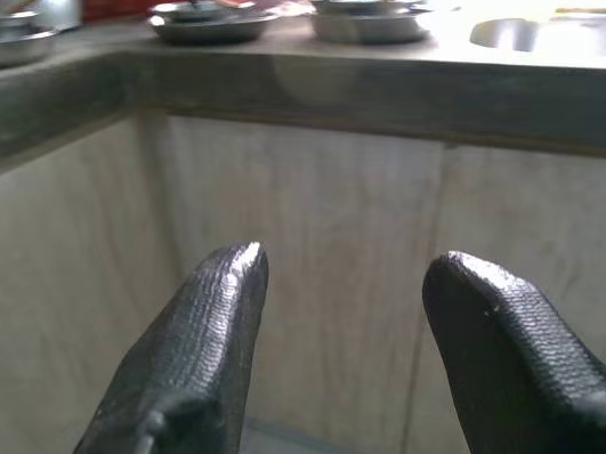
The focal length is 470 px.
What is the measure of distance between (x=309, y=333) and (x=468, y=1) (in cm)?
70.8

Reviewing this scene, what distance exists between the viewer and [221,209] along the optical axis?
725 mm

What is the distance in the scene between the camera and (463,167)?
55.0cm

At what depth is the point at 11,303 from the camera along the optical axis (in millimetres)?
562

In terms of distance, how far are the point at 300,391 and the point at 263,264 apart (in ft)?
2.788

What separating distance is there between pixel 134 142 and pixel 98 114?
0.224 ft

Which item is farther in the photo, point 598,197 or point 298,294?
point 298,294

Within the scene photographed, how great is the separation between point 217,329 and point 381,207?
56.8cm

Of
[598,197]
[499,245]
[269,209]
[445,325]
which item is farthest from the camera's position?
[269,209]

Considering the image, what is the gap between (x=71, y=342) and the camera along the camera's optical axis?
663 mm

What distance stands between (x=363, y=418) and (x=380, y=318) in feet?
0.844

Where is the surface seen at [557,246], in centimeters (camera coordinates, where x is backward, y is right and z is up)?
(-56.4, 31.2, -2.5)

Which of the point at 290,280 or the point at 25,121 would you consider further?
the point at 290,280

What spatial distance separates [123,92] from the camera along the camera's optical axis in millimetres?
638

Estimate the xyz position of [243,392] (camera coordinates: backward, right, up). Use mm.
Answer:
(-78, -10, -28)

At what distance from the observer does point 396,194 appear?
0.604 meters

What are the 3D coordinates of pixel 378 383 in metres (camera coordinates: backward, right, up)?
(-0.808, 0.131, -0.272)

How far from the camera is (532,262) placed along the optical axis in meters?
0.587

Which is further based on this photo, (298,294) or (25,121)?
(298,294)

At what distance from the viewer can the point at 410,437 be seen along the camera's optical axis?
0.857 meters

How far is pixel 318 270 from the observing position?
72.1cm

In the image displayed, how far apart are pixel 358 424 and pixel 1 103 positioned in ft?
2.513

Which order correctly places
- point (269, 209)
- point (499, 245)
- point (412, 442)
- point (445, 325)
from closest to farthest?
point (445, 325), point (499, 245), point (269, 209), point (412, 442)
